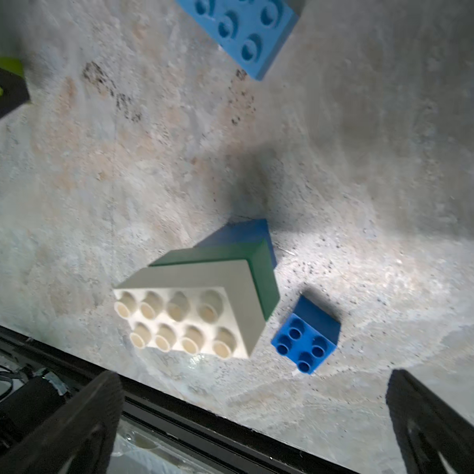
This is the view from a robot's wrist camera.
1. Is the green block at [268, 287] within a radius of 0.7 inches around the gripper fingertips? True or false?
False.
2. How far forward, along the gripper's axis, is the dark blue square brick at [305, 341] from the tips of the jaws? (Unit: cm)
Ignoring sideways offset, the dark blue square brick at [305, 341] is ahead of the fingertips along the gripper's axis by 5.7 centimeters.
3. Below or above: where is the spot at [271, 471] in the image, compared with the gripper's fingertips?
The spot at [271, 471] appears below the gripper's fingertips in the image.
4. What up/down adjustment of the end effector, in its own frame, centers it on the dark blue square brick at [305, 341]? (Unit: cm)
The up/down move of the end effector in its own frame that lines it up with the dark blue square brick at [305, 341] is 4.1 centimeters down.
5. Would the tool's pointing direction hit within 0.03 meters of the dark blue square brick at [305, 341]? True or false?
False.
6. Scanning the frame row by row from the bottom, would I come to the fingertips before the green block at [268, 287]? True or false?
True.
